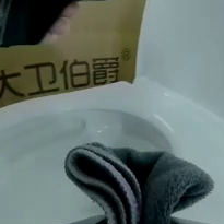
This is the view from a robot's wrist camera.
| the spot at pixel (x=80, y=25) range from camera (cm) | 39.1 |
| the spot at pixel (x=76, y=97) to the spot at pixel (x=94, y=85) straight line (cm) | 14.9 |
| line length the spot at pixel (x=121, y=56) to the spot at pixel (x=191, y=6) (cm) | 25.0 |
| estimated depth of the spot at pixel (x=191, y=6) (cm) | 24.5 |
| the spot at pixel (x=198, y=35) depth estimate (cm) | 24.2 |
